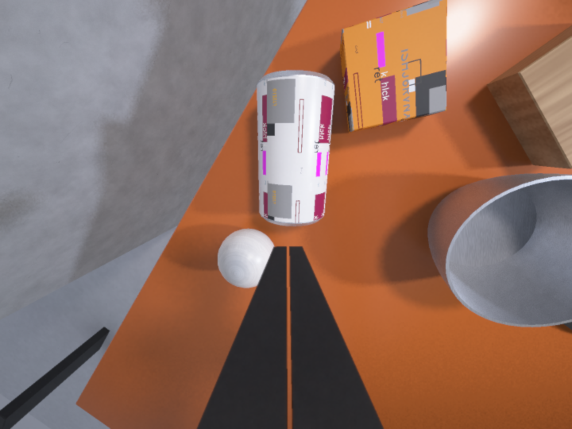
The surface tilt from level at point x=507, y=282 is 75 degrees.
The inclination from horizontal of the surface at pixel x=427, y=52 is 0 degrees.
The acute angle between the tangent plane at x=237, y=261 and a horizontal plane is 22 degrees.
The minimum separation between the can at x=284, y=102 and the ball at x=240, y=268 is 2.5 cm.
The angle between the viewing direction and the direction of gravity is 21 degrees.
